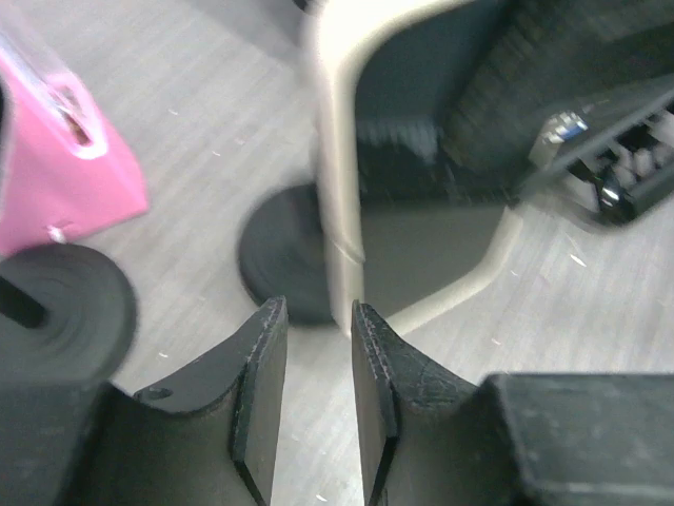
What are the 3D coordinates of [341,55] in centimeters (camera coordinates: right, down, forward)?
(0.1, -3.5, 8.1)

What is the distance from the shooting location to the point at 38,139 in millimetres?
250

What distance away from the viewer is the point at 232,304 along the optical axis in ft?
1.021

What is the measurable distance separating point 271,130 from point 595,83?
30.4 cm

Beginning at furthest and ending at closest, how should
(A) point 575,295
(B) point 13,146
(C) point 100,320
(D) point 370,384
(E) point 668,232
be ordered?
(E) point 668,232
(A) point 575,295
(C) point 100,320
(B) point 13,146
(D) point 370,384

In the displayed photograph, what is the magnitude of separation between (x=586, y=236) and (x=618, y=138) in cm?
8.0

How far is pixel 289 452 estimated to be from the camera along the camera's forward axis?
273mm

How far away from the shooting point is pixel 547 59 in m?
0.095

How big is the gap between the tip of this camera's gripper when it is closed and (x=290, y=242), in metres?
0.177

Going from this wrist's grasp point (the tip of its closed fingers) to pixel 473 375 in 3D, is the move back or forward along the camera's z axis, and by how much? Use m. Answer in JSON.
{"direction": "forward", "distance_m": 0.155}

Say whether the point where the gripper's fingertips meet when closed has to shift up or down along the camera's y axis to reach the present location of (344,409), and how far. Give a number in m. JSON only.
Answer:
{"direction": "down", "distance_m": 0.080}

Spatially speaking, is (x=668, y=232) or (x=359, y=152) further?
(x=668, y=232)

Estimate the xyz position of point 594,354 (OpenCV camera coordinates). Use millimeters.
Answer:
(179, 71, 319)

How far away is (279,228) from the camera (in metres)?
0.329

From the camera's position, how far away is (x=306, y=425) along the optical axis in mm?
281

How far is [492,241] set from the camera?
0.187 metres

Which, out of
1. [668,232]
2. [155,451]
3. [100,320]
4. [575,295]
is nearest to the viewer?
[155,451]

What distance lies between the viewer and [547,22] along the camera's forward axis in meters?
0.093

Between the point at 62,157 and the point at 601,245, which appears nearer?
the point at 62,157

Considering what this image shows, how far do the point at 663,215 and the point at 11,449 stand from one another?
1.489ft

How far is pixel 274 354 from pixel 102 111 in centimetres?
35.1

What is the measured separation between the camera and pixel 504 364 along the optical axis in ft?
1.016

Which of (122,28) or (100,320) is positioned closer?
(100,320)

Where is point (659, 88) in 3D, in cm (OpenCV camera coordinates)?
(8.0, -4.1, 11.5)

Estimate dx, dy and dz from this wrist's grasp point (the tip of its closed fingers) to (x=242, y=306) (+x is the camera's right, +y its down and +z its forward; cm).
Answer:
(-5.8, 1.8, 16.2)

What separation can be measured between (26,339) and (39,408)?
29.4cm

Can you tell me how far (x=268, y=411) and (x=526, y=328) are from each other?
0.878ft
